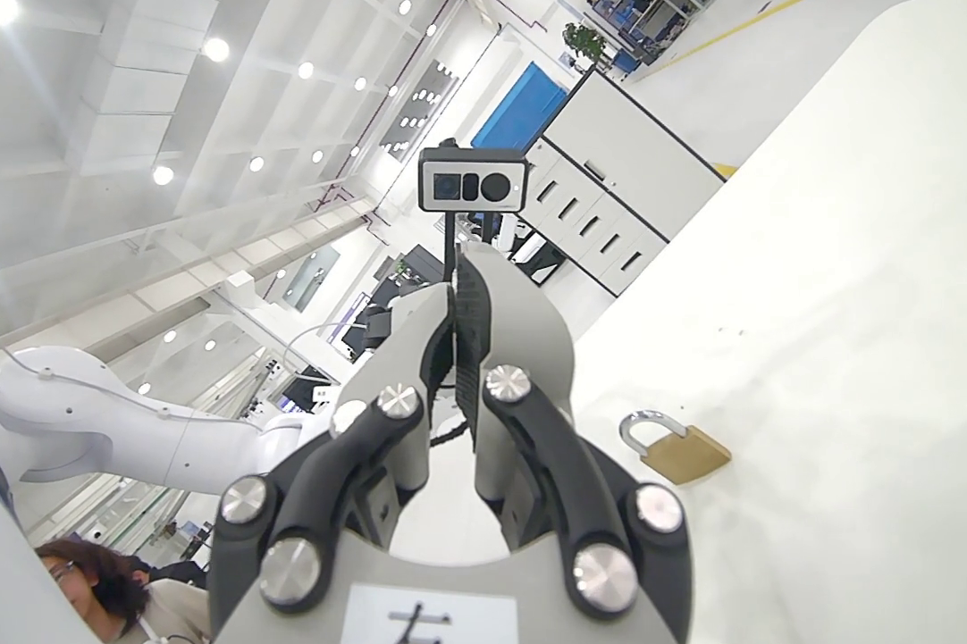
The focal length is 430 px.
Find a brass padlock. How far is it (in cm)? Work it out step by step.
Location: (683, 455)
Endpoints: (627, 415), (709, 472)
Apparent span = √((709 − 627)² + (472 − 415)²) = 100 px
True span ≈ 6.0 cm
Depth = focal length × true span / apparent span = 430 × 6.0 / 100 = 25.8 cm
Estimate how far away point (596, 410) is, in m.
0.434
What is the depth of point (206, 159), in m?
4.225
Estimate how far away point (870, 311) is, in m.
0.228
